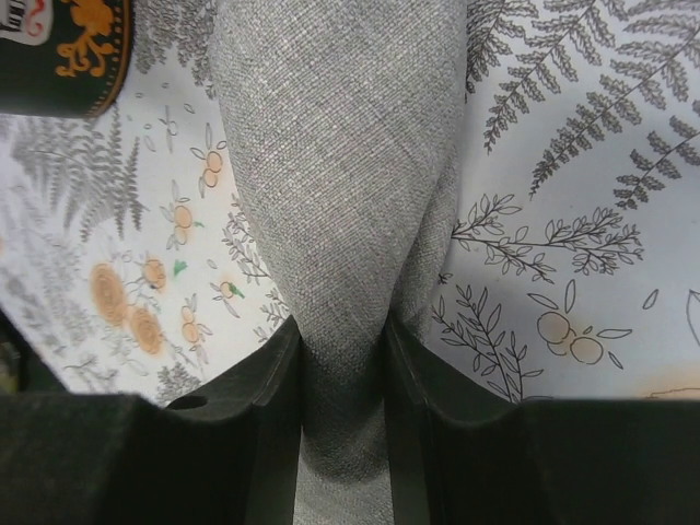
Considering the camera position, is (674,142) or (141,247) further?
(141,247)

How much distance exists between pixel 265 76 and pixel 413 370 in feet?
0.252

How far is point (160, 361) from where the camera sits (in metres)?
0.247

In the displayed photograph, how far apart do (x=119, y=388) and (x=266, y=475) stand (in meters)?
0.257

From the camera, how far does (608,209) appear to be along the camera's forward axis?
11.2 cm

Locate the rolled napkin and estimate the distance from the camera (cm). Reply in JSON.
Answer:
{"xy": [339, 164], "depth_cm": 10.4}

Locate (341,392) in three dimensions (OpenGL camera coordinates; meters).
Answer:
(-0.003, -0.036, -0.124)

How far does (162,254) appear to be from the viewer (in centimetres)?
22.5

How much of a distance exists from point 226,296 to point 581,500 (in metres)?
0.188

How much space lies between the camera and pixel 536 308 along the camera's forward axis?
0.416 feet

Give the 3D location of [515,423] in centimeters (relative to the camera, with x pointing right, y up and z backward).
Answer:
(1.4, -1.3, -3.6)

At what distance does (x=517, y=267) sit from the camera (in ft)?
0.418

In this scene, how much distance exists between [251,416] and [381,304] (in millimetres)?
63

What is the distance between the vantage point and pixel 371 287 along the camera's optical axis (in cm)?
11.5

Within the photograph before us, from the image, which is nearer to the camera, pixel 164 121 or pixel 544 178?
pixel 544 178

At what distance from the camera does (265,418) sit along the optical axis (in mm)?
69

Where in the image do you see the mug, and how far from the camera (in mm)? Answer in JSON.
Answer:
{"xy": [66, 49], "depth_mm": 184}

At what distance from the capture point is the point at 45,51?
17.9 cm

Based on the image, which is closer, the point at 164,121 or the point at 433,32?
the point at 433,32
